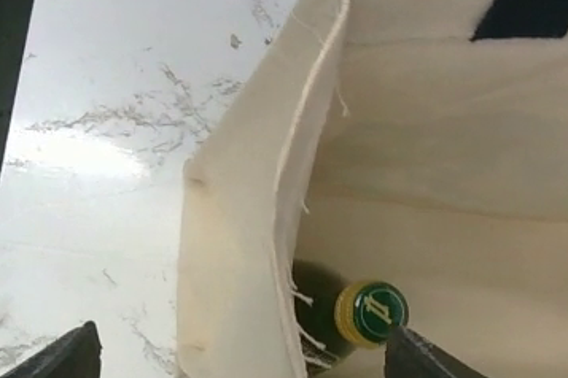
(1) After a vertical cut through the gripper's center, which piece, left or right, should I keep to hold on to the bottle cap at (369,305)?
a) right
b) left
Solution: a)
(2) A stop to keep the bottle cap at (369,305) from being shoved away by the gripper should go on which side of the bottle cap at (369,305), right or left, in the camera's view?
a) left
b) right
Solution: b)
